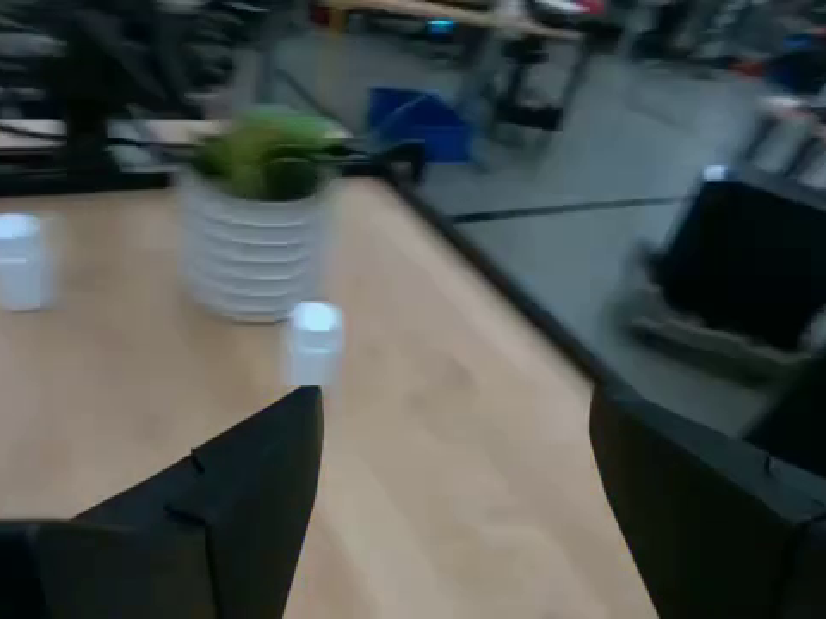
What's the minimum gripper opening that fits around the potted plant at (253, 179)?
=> Around 4.6 inches
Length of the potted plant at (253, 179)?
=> Around 7.0 inches
